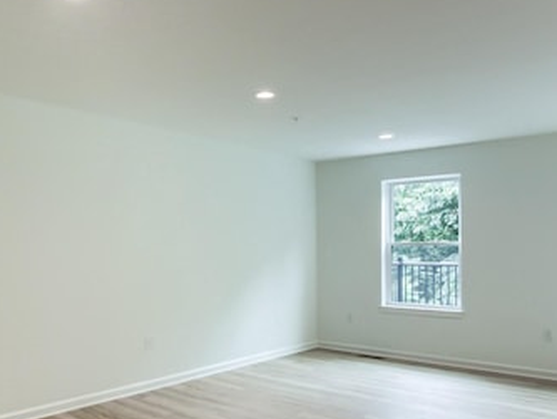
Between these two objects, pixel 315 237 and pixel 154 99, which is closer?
pixel 154 99

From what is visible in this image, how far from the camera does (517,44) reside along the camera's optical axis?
329 cm

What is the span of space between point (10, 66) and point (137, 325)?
8.40 feet

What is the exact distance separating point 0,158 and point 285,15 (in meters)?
2.42

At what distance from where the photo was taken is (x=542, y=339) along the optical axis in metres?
5.91

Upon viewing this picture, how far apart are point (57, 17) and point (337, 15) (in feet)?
4.54

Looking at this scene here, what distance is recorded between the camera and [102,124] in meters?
4.63

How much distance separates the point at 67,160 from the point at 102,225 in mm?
637

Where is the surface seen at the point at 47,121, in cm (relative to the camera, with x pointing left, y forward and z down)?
(184, 417, -70)

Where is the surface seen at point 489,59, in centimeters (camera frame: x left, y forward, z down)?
(-124, 353, -90)

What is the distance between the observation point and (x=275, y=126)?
5.25m

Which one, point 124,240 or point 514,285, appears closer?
point 124,240

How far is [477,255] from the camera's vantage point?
6.32 m

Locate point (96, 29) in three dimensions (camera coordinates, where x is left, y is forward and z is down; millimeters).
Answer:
(966, 2811, -948)

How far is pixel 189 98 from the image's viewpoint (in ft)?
13.7

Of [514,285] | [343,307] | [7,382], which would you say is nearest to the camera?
[7,382]

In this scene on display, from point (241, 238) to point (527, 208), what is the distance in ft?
9.77

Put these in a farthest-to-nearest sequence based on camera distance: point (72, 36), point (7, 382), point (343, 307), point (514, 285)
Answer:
point (343, 307)
point (514, 285)
point (7, 382)
point (72, 36)

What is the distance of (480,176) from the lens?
631 centimetres

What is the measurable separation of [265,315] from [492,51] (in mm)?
4021

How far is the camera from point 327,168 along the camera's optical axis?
7.41m

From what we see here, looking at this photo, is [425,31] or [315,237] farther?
[315,237]

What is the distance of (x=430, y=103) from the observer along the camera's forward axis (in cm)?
453
